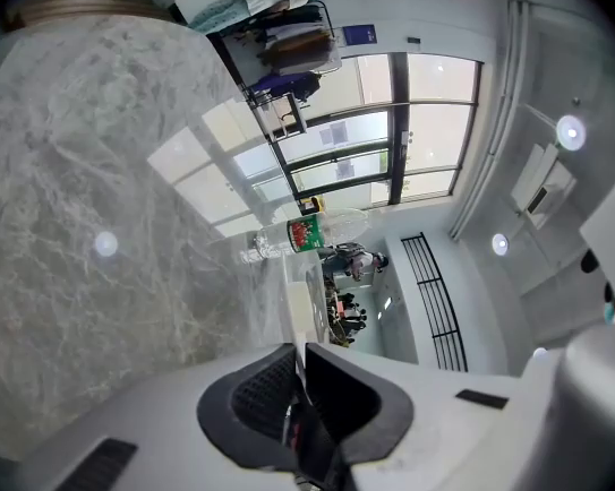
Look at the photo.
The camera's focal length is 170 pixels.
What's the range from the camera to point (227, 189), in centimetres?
27.0 centimetres
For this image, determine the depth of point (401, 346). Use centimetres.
460.4 centimetres
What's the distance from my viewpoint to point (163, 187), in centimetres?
14.8 centimetres
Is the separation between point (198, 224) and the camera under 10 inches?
yep
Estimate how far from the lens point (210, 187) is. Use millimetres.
226 millimetres
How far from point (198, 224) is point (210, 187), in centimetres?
6.8 centimetres
